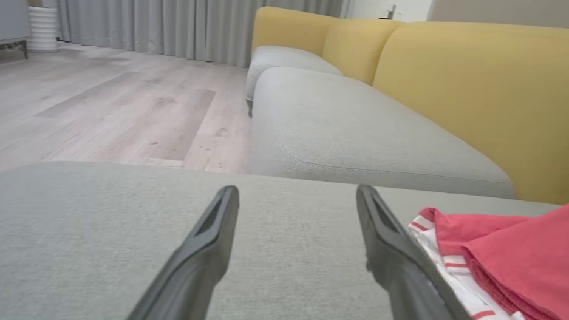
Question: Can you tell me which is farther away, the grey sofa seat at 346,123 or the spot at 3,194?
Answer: the grey sofa seat at 346,123

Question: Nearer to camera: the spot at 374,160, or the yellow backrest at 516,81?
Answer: the spot at 374,160

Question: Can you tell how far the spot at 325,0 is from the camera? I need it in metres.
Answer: 3.394 meters

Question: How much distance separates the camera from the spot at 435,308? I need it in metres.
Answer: 0.063 meters

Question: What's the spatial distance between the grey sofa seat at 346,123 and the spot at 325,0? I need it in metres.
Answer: 3.215 meters

